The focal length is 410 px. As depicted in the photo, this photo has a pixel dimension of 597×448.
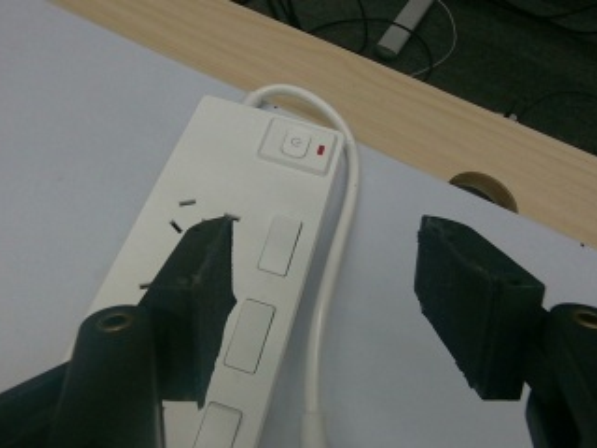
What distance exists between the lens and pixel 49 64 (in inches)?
10.26

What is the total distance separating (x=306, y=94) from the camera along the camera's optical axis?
258 millimetres

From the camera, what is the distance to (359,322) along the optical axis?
0.666 ft

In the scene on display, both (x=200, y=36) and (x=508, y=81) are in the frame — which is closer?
(x=200, y=36)

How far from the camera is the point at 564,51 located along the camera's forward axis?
128.7cm

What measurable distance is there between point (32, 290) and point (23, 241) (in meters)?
0.028

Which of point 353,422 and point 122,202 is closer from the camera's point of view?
point 353,422

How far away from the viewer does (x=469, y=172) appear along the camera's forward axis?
11.14 inches

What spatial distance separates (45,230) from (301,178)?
0.450ft

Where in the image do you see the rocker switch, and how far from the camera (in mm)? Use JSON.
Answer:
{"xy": [297, 146], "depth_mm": 216}

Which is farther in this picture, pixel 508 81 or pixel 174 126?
pixel 508 81

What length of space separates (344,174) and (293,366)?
0.371 ft

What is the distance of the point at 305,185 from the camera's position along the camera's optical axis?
20.8 cm

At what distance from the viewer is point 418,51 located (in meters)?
1.227

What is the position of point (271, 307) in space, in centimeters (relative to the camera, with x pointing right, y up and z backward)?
(-1.2, -3.6, -17.7)

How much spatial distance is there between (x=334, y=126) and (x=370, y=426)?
0.551 feet

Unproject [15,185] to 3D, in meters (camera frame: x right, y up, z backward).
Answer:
(-0.157, 0.021, -0.219)

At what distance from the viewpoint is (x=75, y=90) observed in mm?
253
